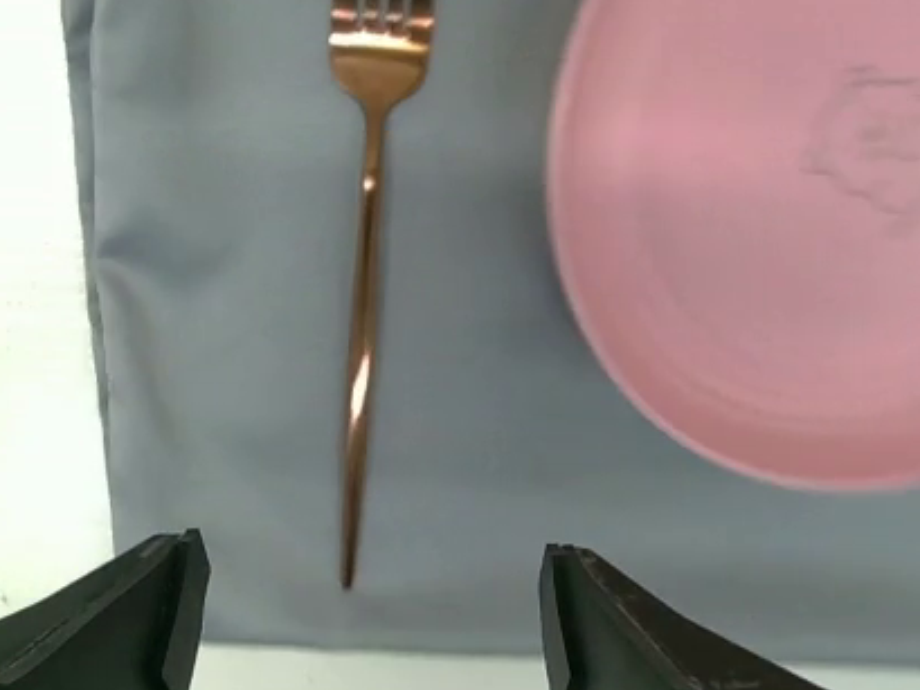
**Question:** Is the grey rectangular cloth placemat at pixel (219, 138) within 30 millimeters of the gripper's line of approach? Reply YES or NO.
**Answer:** NO

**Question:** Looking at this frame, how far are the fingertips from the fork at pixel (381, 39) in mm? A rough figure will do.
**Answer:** 155 millimeters

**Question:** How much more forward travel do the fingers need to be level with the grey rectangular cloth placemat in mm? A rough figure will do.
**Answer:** 143 millimeters

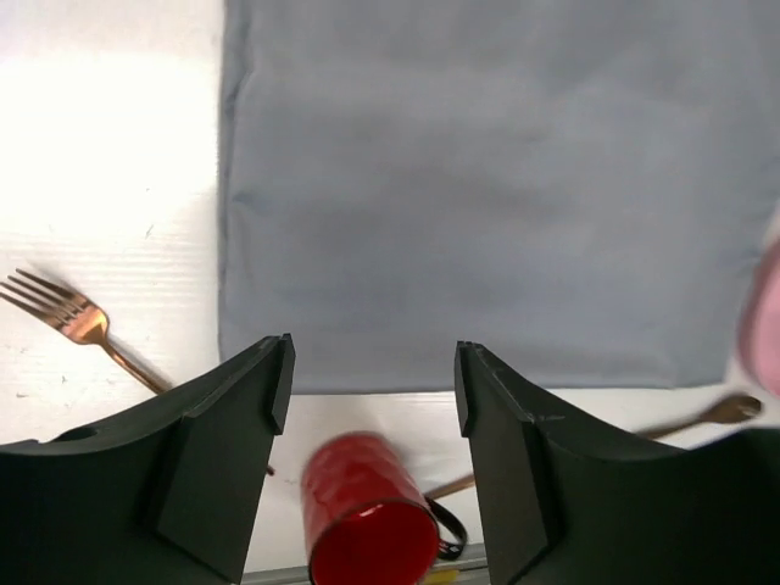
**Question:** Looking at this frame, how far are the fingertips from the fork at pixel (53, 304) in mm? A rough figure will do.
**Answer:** 241 millimeters

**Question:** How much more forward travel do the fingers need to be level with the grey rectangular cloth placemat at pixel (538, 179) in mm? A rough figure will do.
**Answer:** 212 millimeters

